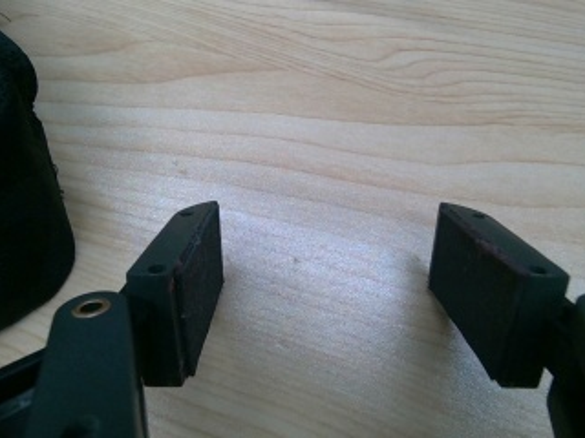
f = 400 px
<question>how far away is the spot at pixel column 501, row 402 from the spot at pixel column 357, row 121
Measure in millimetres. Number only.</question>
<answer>91</answer>
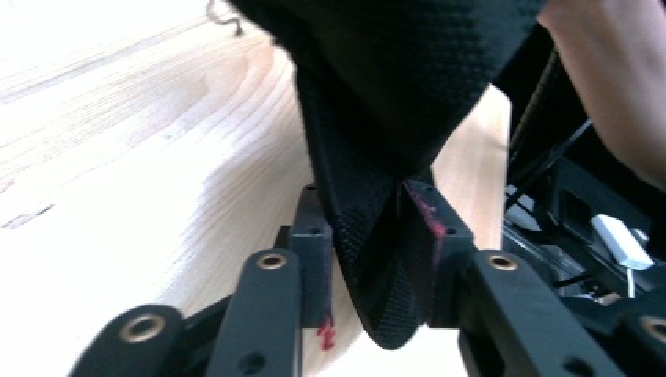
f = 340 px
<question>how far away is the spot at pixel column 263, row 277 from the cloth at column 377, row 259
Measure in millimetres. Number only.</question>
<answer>49</answer>
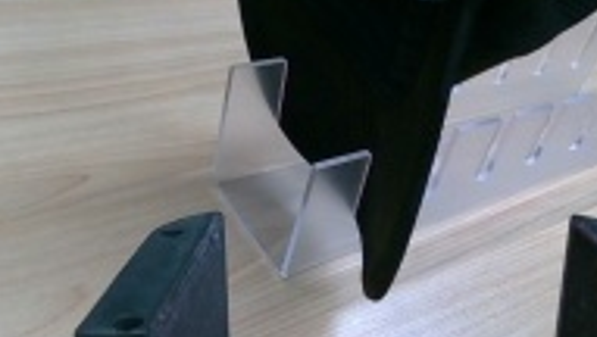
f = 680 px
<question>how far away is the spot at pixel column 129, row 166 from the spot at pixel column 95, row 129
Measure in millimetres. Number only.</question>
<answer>31</answer>
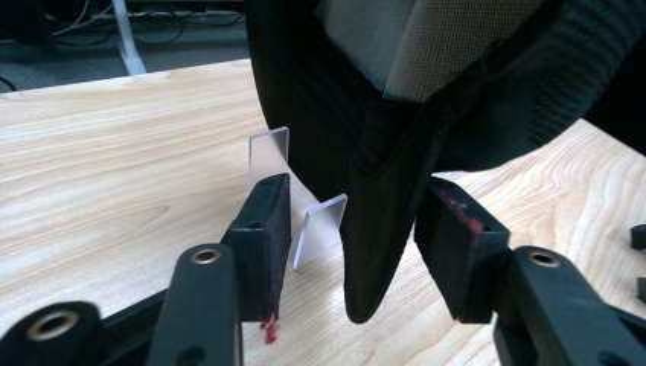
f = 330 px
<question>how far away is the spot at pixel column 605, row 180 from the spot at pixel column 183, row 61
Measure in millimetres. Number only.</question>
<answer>1604</answer>
